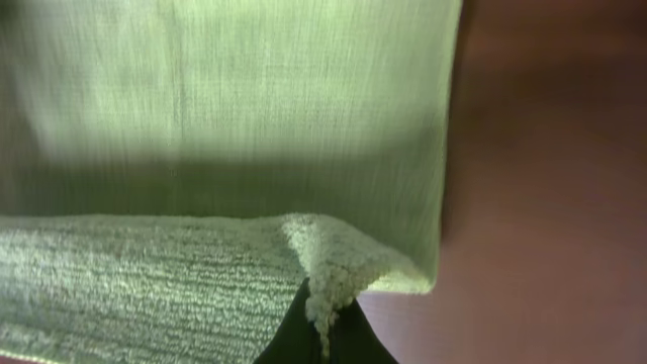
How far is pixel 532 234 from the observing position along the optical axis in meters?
0.154

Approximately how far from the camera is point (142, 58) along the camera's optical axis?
20.5 centimetres

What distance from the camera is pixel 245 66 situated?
0.189 meters

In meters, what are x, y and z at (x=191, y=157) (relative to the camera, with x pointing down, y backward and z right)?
(-0.014, -0.203, -0.080)

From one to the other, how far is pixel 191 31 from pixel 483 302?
0.220 metres

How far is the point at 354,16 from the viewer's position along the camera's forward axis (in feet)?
0.550

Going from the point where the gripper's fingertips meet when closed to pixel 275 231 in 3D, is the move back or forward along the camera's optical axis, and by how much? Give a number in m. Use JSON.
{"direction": "forward", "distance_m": 0.081}

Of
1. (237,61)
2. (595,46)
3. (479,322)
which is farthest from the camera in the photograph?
(237,61)

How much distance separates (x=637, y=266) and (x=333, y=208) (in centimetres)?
14.1

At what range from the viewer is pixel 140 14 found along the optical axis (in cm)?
19.8

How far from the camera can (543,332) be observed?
157mm

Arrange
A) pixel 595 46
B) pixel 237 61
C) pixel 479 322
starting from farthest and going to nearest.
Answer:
pixel 237 61 > pixel 479 322 > pixel 595 46

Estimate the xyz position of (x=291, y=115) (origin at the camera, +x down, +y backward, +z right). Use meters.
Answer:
(-0.037, -0.186, -0.016)

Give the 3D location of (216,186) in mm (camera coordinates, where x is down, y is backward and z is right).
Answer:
(4, -201, -64)

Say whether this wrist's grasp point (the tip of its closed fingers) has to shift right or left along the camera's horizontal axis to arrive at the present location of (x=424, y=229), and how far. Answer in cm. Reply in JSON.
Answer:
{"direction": "right", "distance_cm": 5.4}

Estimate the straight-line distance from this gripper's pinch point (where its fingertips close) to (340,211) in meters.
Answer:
0.090

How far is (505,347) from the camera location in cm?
16.2

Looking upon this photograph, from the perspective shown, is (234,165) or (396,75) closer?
(396,75)

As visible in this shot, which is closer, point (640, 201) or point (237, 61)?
point (640, 201)

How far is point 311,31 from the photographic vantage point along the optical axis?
0.578 ft

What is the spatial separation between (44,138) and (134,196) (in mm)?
80

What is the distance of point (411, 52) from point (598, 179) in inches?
4.08

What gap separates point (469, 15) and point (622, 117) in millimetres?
80

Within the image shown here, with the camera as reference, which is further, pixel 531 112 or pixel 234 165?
pixel 234 165

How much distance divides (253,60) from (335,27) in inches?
1.96

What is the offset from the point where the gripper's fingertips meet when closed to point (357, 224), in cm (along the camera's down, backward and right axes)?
(-1.1, -8.5, 2.0)

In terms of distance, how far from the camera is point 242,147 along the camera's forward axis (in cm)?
19.5
